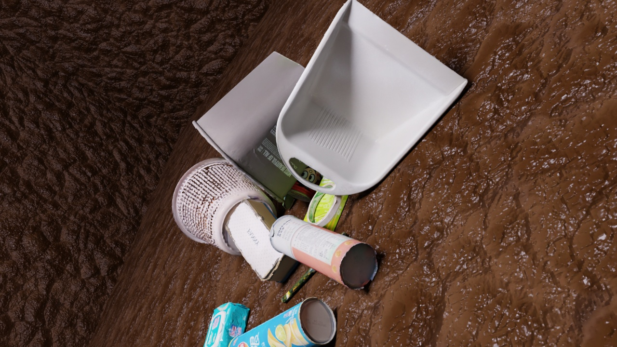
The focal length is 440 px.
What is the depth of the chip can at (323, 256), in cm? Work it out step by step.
Edges: (270, 231), (376, 272)
Real span across the view ≈ 18.3 cm
Apparent span = √((376 - 270)² + (272 - 231)²) = 114 px
Depth = focal length · real span / apparent span = 440 · 18.3 / 114 = 70.6 cm
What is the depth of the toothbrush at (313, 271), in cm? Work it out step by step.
Edges: (347, 234), (282, 302)
Real span across the view ≈ 16.6 cm
Apparent span = √((347 - 282)² + (302 - 234)²) = 94 px
Depth = focal length · real span / apparent span = 440 · 16.6 / 94 = 77.7 cm
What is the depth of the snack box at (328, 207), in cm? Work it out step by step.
Edges: (332, 182), (314, 224)
Real span across the view ≈ 8.8 cm
Apparent span = √((332 - 314)² + (224 - 182)²) = 46 px
Depth = focal length · real span / apparent span = 440 · 8.8 / 46 = 84.2 cm
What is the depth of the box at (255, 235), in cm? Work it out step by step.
Edges: (242, 201), (282, 282)
Real span across the view ≈ 17.9 cm
Apparent span = √((282 - 242)² + (282 - 201)²) = 90 px
Depth = focal length · real span / apparent span = 440 · 17.9 / 90 = 87.5 cm
